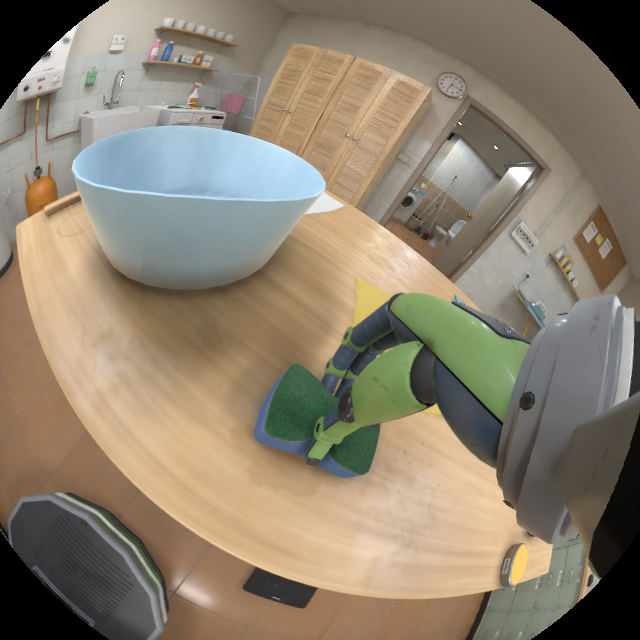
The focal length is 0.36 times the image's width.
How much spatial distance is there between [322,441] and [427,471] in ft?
0.514

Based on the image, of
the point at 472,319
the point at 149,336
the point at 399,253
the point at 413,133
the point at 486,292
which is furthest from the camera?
the point at 486,292

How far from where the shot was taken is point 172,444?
0.418ft

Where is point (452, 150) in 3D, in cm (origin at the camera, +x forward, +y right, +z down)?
(294.5, 244.2, -312.4)

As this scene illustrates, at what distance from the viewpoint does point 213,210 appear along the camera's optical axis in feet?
0.424

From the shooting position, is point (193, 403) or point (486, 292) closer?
point (193, 403)

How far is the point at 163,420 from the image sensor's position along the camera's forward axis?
0.441ft

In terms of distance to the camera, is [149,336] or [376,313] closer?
[376,313]

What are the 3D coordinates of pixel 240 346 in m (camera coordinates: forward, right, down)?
(0.205, -0.074, 0.025)

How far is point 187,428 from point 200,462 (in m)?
0.028

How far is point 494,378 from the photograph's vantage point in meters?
0.046

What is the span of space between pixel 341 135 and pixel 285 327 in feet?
6.858

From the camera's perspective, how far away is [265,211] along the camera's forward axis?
156 millimetres

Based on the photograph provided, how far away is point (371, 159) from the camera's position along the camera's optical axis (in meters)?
1.590

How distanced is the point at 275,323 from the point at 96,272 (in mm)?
220

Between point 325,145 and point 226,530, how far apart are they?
232.0 cm

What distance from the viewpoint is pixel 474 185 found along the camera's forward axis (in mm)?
3444

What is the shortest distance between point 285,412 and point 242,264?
0.471 ft

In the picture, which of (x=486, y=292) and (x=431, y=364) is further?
(x=486, y=292)

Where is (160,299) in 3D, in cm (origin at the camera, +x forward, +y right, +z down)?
(19.2, -15.9, -2.0)

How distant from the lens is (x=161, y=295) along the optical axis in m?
0.195

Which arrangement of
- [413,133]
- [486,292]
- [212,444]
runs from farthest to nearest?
1. [486,292]
2. [413,133]
3. [212,444]

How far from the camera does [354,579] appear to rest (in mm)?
102
